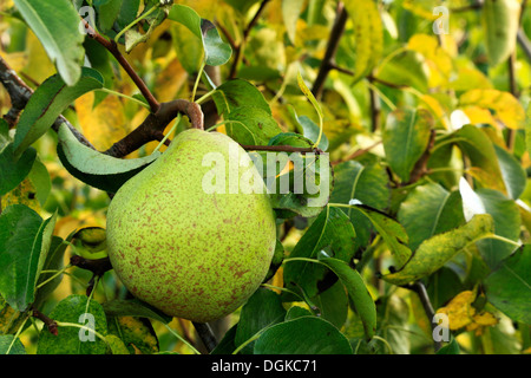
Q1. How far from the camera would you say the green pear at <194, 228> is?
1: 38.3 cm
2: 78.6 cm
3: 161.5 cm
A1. 1

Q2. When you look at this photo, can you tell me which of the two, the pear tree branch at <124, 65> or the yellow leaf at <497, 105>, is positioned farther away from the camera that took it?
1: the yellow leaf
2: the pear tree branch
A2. 1

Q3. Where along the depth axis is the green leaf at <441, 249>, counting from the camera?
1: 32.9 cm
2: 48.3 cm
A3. 2

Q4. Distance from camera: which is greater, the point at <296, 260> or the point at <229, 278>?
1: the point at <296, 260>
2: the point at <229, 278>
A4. 1

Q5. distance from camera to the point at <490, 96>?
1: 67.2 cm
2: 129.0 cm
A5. 1

